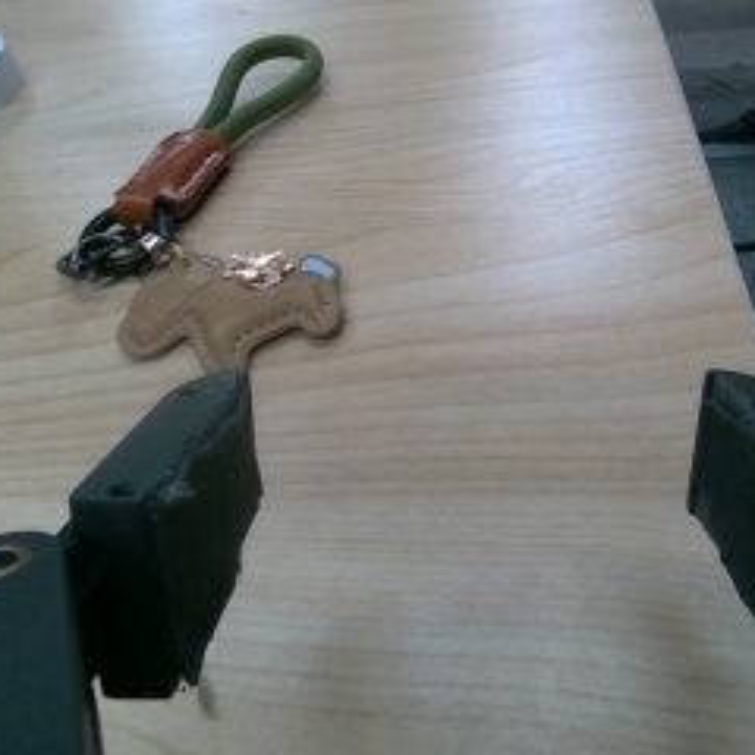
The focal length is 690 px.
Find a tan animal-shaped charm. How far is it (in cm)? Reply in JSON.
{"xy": [228, 306], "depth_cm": 16.7}
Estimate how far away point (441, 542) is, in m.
0.127
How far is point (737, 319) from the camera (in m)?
0.153
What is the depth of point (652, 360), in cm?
14.8
